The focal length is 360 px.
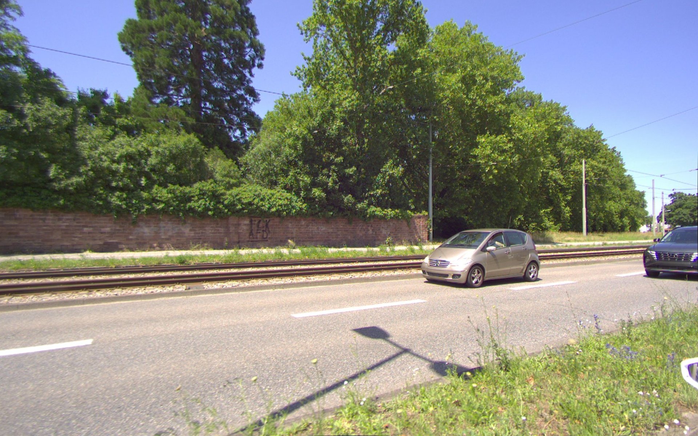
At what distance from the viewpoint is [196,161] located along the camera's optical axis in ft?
68.4

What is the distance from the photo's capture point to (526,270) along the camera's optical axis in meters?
10.9

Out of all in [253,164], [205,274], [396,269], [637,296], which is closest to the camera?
[637,296]

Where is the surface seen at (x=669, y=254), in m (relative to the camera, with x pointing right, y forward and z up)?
(10.34, 11.66, -1.05)

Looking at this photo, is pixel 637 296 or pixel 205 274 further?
pixel 205 274

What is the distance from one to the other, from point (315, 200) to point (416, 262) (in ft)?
38.0

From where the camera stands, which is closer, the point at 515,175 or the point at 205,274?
the point at 205,274

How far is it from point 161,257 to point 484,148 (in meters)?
23.5

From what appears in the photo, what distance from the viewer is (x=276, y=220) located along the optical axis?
22.8 metres

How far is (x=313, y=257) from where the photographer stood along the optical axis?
47.7 ft

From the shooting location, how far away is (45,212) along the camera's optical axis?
17210mm

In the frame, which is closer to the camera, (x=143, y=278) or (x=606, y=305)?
(x=606, y=305)

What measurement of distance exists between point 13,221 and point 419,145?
24.7m

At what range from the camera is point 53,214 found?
57.1 feet

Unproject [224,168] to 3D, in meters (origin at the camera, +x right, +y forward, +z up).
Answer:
(-7.71, 21.76, 3.03)

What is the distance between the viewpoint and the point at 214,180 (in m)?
21.1

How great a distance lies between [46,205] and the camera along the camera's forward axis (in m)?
17.3

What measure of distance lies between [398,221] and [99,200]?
1887cm

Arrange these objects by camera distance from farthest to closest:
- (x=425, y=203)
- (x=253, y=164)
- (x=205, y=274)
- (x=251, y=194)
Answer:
(x=425, y=203) → (x=253, y=164) → (x=251, y=194) → (x=205, y=274)

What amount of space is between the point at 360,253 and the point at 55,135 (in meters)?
15.5

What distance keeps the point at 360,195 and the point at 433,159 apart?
865cm

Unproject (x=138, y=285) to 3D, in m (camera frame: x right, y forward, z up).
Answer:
(-4.99, 8.37, -1.45)

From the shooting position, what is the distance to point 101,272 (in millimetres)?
10294
